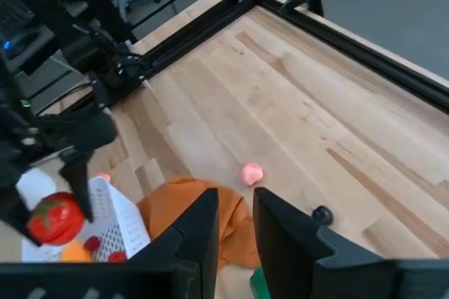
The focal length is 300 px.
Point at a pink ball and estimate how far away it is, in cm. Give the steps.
Location: (253, 174)
Edge pixels: (252, 162), (252, 185)
Size in the image = 185 - 162 = 23 px
Actual size ≈ 3.2 cm
Distance from the camera = focal length · actual size / size in the image = 300 · 3.2 / 23 = 41.7 cm
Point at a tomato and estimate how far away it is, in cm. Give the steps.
Location: (56, 220)
Edge pixels: (44, 199), (65, 242)
Size in the image = √((65 - 44)² + (242 - 199)²) = 48 px
Actual size ≈ 5.0 cm
Distance from the camera = focal length · actual size / size in the image = 300 · 5.0 / 48 = 31.2 cm
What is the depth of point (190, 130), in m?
0.536
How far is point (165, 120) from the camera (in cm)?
58.1
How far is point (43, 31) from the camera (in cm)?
95.0
